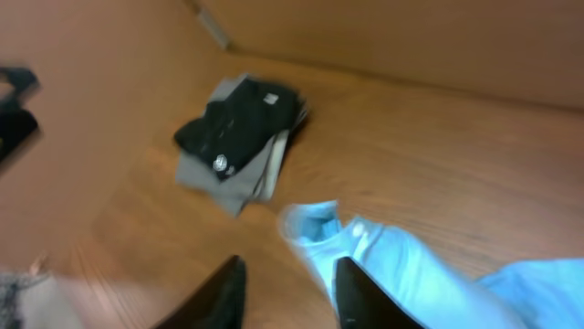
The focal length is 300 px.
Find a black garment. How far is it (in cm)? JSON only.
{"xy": [224, 137], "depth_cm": 61.0}
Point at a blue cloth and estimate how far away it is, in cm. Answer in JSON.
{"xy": [527, 296], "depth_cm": 39.0}
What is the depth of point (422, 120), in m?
0.572
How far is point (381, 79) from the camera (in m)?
0.657
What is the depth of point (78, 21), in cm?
66.5
